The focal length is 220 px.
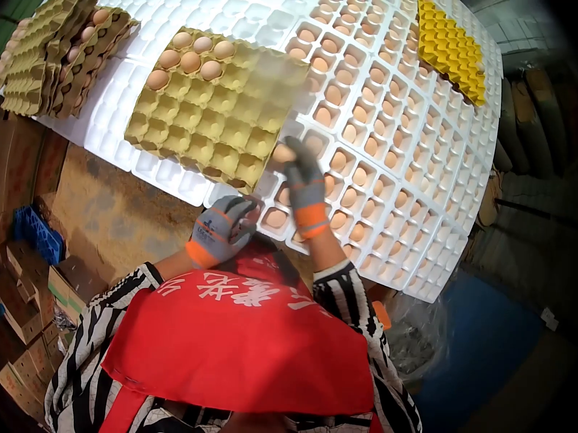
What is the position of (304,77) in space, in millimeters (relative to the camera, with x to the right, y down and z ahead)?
(33, -259, 355)

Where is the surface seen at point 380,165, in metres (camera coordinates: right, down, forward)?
(0.202, -0.111, 0.449)

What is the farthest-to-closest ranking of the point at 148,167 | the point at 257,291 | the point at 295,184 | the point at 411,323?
the point at 411,323 → the point at 148,167 → the point at 295,184 → the point at 257,291

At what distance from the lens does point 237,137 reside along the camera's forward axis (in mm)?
390

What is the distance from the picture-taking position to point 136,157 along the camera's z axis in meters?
0.38

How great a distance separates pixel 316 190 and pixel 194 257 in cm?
22.7

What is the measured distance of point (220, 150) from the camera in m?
0.39

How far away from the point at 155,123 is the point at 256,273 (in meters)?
0.36

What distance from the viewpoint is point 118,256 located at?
1.20 metres

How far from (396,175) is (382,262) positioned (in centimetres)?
21.5

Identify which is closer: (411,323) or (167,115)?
(167,115)

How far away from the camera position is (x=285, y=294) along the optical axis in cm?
27.5

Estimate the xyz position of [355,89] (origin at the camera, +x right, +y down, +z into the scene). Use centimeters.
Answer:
(14.6, -26.8, 40.1)

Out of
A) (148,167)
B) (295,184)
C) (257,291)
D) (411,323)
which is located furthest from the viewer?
(411,323)

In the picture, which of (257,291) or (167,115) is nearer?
(257,291)

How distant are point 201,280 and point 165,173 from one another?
31.6 cm

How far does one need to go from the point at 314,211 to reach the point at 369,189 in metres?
0.19

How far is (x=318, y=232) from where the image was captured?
35.2cm

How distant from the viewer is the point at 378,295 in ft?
5.57

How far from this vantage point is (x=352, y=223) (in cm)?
47.2

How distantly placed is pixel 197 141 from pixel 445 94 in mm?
659

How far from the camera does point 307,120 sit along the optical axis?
0.41m
